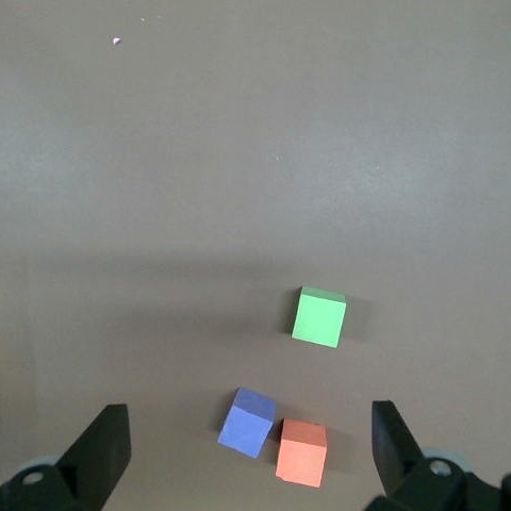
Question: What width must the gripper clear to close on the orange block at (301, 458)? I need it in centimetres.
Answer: approx. 6 centimetres

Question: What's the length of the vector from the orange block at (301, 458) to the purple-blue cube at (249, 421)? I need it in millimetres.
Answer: approx. 88 millimetres

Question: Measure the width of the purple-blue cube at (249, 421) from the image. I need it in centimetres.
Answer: approx. 6 centimetres

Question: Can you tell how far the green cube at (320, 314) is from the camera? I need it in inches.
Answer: approx. 21 inches

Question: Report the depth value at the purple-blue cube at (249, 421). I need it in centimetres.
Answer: approx. 55 centimetres

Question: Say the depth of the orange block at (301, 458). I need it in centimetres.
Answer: approx. 56 centimetres

